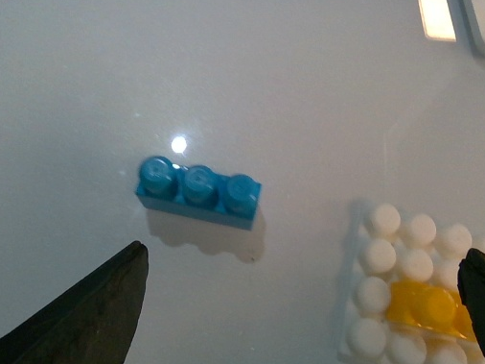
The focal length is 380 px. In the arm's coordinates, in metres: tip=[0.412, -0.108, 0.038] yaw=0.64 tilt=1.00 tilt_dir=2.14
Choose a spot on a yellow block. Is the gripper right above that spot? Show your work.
Yellow block: at (422, 306)
Spot straight below the gripper: (239, 331)
Gap right in the image ~ 0.123 m
Gap up in the image ~ 0.014 m
Image right, in the arm's axes = (cos(yaw), sin(yaw)) = (cos(0.64), sin(0.64)) = (0.802, 0.597)
Image up, in the arm's axes = (-sin(yaw), cos(yaw)) = (-0.597, 0.802)
Move = gap right * image right + gap up * image up = 0.123 * (0.802, 0.597) + 0.014 * (-0.597, 0.802) = (0.090, 0.085) m
Goal = tip + move = (0.412, -0.108) + (0.090, 0.085) = (0.502, -0.023) m
Distance to move = sqrt(0.090**2 + 0.085**2) = 0.124 m
Lined up (within 0.02 m)? 0.124 >= 0.02, so no
